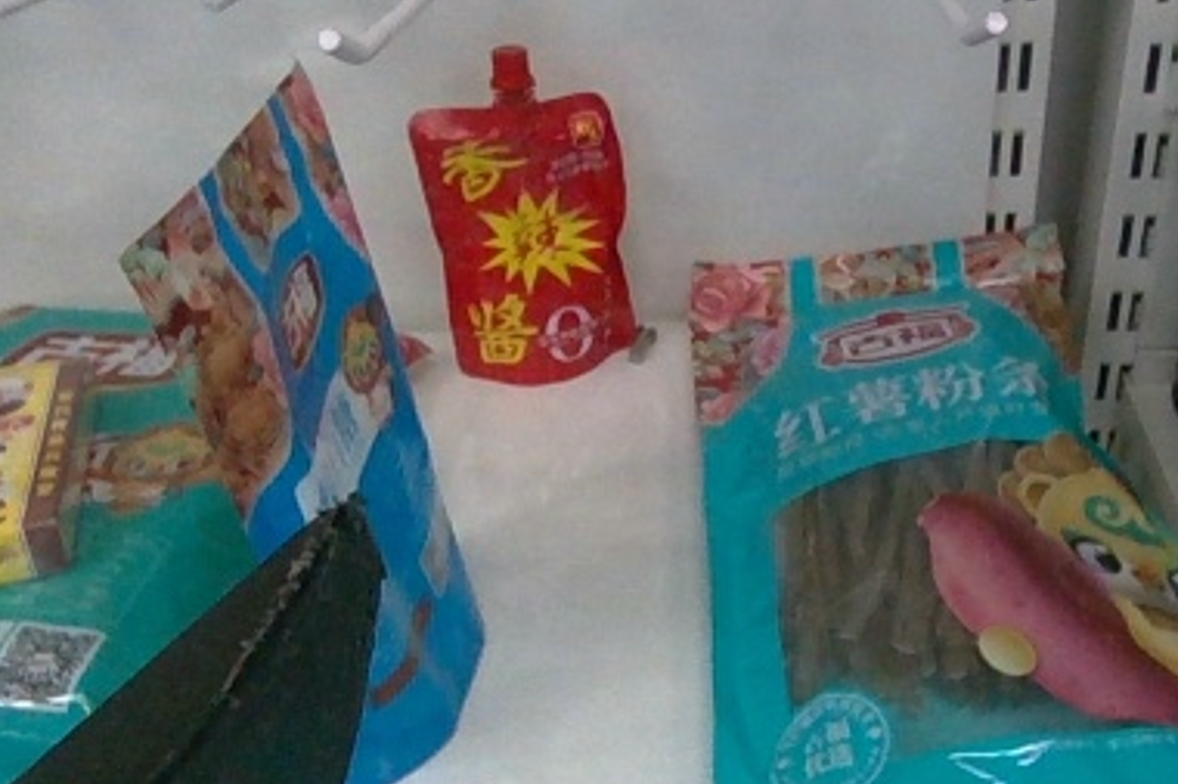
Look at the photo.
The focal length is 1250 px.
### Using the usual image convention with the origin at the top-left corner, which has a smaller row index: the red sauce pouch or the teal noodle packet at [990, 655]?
The red sauce pouch.

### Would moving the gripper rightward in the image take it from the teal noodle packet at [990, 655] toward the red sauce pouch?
No.

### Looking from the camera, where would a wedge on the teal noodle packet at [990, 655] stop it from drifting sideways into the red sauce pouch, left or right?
Left.

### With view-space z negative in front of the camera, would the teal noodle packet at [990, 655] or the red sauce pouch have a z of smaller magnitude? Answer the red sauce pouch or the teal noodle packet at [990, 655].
The teal noodle packet.

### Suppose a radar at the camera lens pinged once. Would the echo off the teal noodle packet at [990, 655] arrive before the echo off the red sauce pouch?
Yes.

